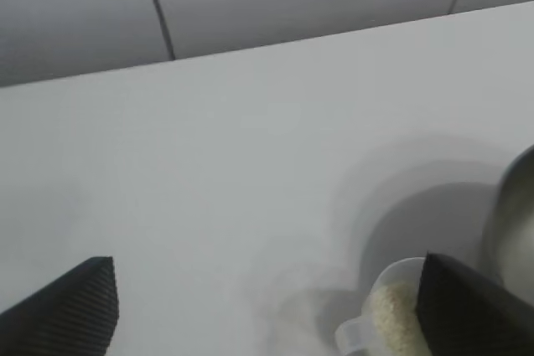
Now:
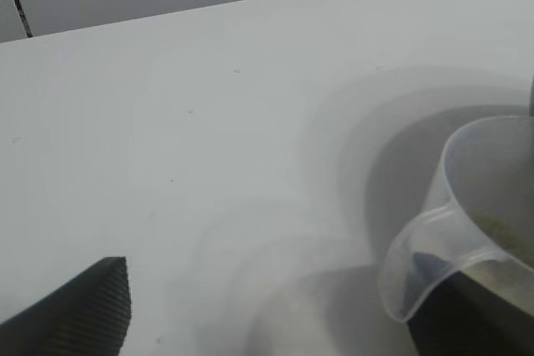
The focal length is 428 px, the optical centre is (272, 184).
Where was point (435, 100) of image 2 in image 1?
[450, 169]
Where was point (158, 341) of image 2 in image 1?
[221, 295]
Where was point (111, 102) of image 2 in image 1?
[221, 121]
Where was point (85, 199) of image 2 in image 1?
[197, 196]
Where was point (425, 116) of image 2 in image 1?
[436, 182]
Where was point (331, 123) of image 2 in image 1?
[364, 172]
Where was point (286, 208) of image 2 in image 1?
[312, 232]
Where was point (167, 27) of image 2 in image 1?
[272, 52]
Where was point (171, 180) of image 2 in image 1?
[248, 194]
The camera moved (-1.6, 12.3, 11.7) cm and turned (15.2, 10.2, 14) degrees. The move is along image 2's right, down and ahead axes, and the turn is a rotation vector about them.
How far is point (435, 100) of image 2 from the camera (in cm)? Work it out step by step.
In image 1: (450, 169)
Lens distortion: small
Without the rotation = (450, 169) rotated by (-15.2, -10.2, -14) degrees = (373, 249)
Shift in y = 249 - 100 = 149 px
Pixels from centre = 249 - 184 = 65 px
Depth = (focal length * move down - pixels from centre * move ahead) / shift = (428 * 12.3 - 65 * 11.7) / 149 = (5264.4 - 760.5) / 149 = 4503.9 / 149 = 30.2 cm
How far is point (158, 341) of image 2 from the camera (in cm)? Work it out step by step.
In image 1: (221, 295)
Lens distortion: small
Without the rotation = (221, 295) rotated by (-15.2, -10.2, -14) degrees = (179, 455)
Shift in y = 455 - 341 = 114 px
Pixels from centre = 455 - 184 = 271 px
Depth = (focal length * move down - pixels from centre * move ahead) / shift = (428 * 12.3 - 271 * 11.7) / 114 = (5264.4 - 3170.7) / 114 = 2093.7 / 114 = 18.4 cm
